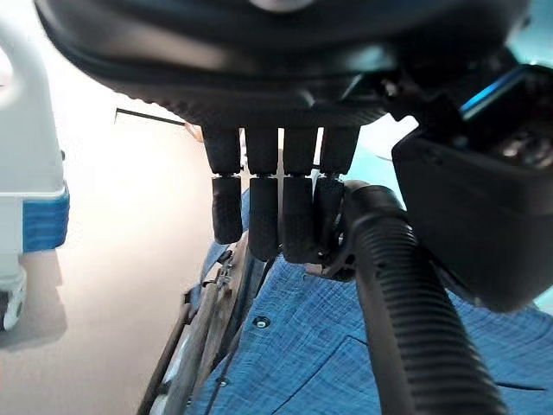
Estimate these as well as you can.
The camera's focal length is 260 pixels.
1. Compute the depth of the surface at x=42, y=294 in camera coordinates.
679mm
2. Length of the straight line joining the surface at x=515, y=324 and the surface at x=282, y=17?
230mm
3. How far away does the surface at x=47, y=266 sit from the point where this was shot?
734mm
4. Can you see whether the surface at x=515, y=324 or the surface at x=159, y=38 is farther from the camera?
The surface at x=515, y=324
5. What depth does the camera see the surface at x=333, y=254 at?
101mm
6. I want to know how far the surface at x=428, y=278 is from the camera.
60mm
